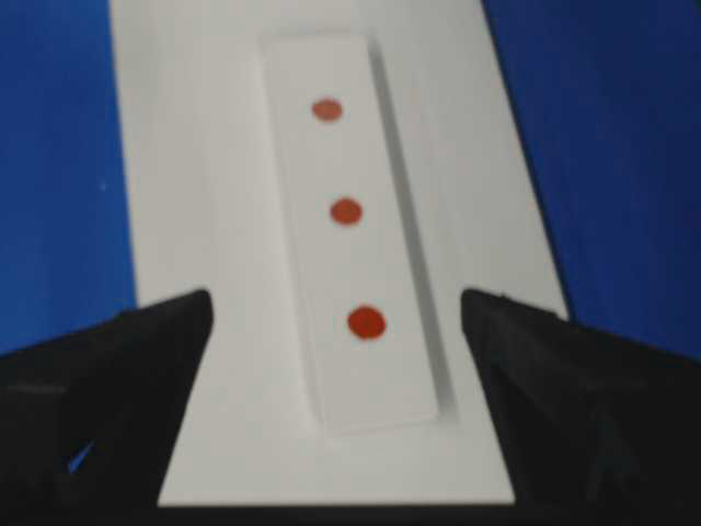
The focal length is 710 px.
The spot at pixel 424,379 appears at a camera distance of 34.2 centimetres.
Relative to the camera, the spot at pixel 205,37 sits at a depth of 42.9 centimetres.
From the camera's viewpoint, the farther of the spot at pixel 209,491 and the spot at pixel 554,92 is the spot at pixel 554,92.
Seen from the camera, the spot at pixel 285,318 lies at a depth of 37.4 centimetres.
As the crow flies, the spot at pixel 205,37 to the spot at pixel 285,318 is 18.2 centimetres.
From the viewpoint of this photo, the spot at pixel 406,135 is 41.6 centimetres away.
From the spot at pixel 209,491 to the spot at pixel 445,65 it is 28.0 centimetres.
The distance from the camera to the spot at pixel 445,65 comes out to 43.5 centimetres.
